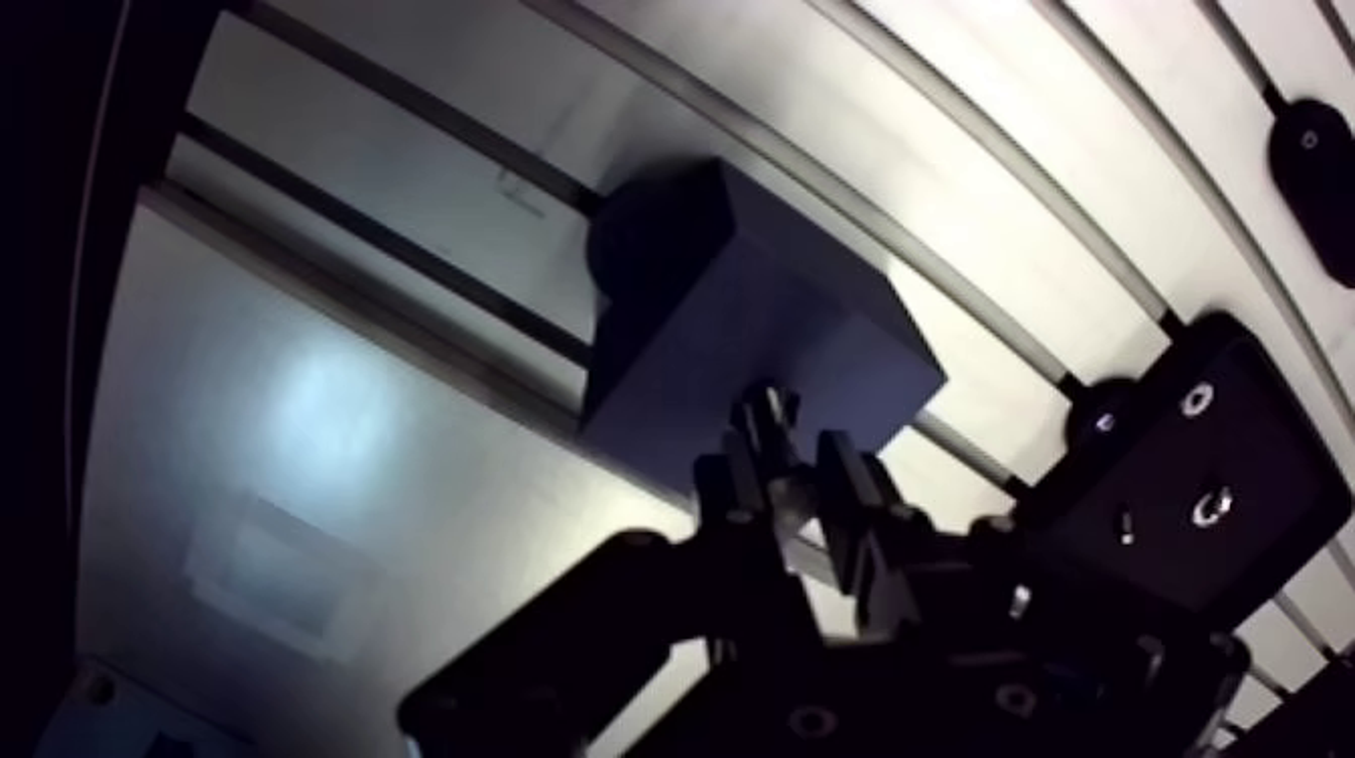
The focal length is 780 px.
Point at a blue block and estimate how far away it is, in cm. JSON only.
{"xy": [751, 303], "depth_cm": 19.2}
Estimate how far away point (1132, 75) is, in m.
0.217
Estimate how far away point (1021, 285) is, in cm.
26.2
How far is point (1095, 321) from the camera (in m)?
0.268
